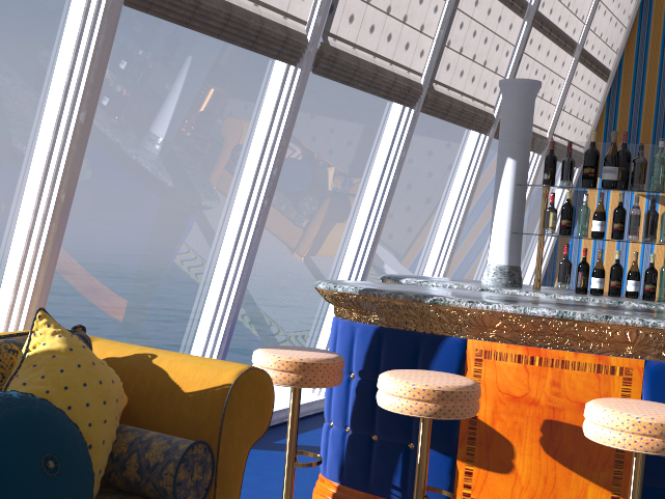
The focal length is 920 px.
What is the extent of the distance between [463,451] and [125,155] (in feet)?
71.0

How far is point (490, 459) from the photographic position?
3.81m

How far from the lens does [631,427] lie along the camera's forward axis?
9.98 ft

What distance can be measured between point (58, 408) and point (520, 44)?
228 inches

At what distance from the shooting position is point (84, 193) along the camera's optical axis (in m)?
23.9

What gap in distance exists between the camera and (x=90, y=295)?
79.9ft

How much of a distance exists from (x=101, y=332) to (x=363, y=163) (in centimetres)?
933

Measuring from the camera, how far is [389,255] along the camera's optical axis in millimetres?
29163

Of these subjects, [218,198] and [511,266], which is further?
[218,198]

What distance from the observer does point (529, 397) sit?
375cm

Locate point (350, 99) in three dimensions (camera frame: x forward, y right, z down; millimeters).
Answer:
(27756, 523, -4511)

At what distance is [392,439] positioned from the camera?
399 cm

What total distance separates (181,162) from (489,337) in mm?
22085

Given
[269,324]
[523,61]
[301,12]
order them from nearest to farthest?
[301,12] → [523,61] → [269,324]

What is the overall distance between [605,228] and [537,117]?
3875 millimetres

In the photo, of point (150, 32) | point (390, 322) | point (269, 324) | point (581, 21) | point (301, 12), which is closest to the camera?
point (390, 322)

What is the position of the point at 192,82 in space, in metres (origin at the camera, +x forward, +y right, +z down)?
(25.35, -3.86, -4.59)

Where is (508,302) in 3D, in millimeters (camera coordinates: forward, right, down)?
(3836, 732, 220)

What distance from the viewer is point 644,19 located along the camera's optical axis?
391 inches

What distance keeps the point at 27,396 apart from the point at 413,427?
75.4 inches

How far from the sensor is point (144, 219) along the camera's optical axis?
2478 cm

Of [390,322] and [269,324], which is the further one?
[269,324]

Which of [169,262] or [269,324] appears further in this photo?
[269,324]
